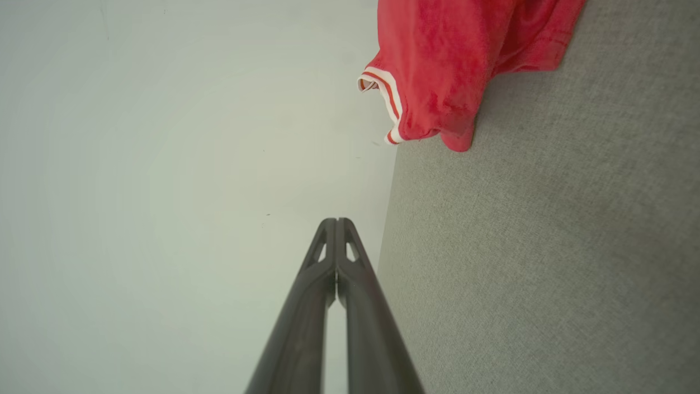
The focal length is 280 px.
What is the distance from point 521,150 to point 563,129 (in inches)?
1.10

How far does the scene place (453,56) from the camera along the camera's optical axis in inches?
5.03

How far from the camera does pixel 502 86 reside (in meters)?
0.171

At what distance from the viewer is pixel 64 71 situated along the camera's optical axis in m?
0.436

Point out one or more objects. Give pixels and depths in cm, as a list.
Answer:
- wall [156,163]: 51.3 cm
- garment [435,57]: 13.3 cm

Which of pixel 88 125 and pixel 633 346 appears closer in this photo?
pixel 633 346

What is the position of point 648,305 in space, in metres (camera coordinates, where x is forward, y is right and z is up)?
(0.101, 0.115, -0.042)

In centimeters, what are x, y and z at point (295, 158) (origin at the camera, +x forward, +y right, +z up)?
(54.6, -10.9, 7.6)

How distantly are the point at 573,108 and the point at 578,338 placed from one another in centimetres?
11.0

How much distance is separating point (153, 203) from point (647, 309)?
672mm

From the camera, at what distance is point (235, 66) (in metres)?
0.475

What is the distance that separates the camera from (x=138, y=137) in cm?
49.2

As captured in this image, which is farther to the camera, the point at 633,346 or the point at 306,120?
the point at 306,120

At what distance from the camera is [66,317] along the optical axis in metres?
0.594

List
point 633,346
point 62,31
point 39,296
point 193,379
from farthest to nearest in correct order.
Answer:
1. point 193,379
2. point 39,296
3. point 62,31
4. point 633,346

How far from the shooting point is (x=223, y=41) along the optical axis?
45.9 centimetres

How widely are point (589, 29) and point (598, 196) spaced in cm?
7.3

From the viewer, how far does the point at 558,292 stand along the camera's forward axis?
14.1cm
